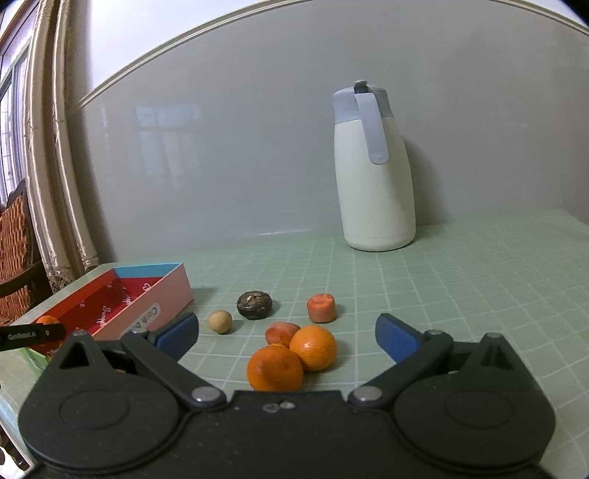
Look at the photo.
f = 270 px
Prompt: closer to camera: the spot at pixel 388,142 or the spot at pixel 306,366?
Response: the spot at pixel 306,366

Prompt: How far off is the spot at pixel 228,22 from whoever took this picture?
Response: around 45.8 centimetres

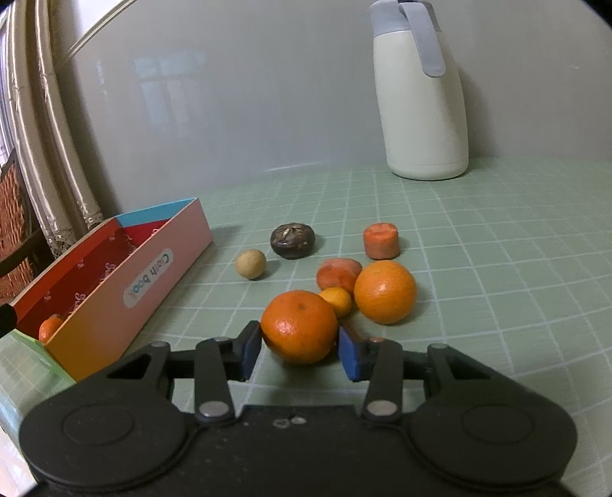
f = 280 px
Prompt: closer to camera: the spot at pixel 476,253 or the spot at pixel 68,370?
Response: the spot at pixel 68,370

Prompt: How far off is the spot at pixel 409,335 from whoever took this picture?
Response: around 15.9 centimetres

